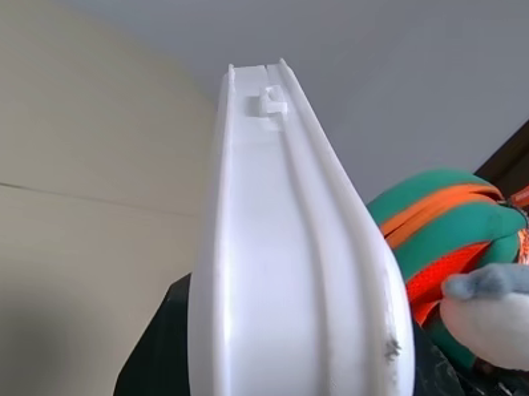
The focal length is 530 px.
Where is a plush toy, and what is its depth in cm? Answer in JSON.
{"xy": [520, 316], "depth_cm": 31.0}
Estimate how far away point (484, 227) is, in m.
0.345
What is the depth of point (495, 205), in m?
0.360
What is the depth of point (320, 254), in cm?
8.6
